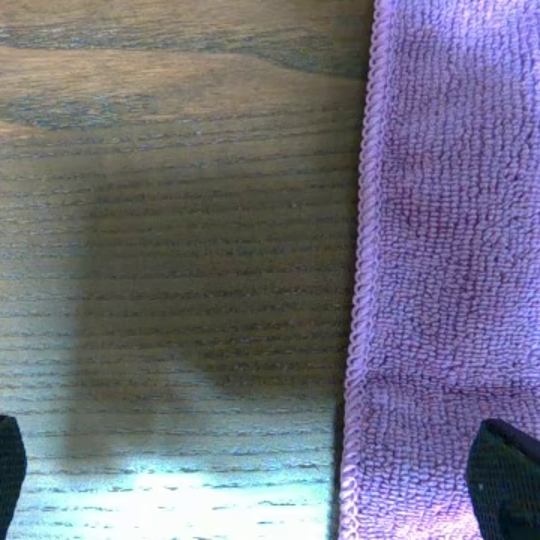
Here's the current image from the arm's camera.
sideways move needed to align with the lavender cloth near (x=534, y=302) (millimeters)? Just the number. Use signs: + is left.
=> -71
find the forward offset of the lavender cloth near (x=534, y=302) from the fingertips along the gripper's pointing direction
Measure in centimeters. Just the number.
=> 3.0
